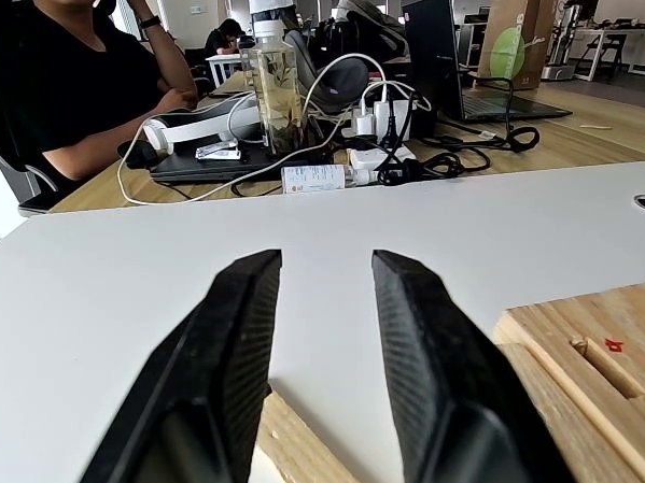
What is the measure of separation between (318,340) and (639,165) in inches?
21.21

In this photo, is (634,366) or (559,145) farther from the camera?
(559,145)

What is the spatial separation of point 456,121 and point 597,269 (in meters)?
0.587

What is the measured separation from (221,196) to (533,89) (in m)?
1.100

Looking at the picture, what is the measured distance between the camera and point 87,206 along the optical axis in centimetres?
48.5

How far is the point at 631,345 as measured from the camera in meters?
0.180

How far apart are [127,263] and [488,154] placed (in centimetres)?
57.0

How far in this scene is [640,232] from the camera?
320 mm

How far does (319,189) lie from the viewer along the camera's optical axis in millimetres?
453

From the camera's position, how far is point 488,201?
1.304 feet

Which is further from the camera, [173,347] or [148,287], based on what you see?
[148,287]

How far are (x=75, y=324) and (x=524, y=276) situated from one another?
37.4 centimetres

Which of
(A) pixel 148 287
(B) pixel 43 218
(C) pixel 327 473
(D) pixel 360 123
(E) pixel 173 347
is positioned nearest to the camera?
(E) pixel 173 347

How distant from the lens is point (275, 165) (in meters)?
0.507

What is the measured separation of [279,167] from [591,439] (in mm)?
461

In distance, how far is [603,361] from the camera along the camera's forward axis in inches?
6.93

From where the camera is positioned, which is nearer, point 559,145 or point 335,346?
point 335,346

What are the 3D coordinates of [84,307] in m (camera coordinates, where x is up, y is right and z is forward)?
(-0.057, -0.205, 0.284)

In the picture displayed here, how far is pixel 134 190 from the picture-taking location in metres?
0.516

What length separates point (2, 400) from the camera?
209 millimetres

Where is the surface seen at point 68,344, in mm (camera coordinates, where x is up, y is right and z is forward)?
(-78, -191, 247)

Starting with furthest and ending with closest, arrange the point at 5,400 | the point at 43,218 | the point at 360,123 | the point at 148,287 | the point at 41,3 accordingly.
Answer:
the point at 41,3 → the point at 360,123 → the point at 43,218 → the point at 148,287 → the point at 5,400

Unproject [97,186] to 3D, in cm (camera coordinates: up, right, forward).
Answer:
(9.0, -37.2, 55.0)
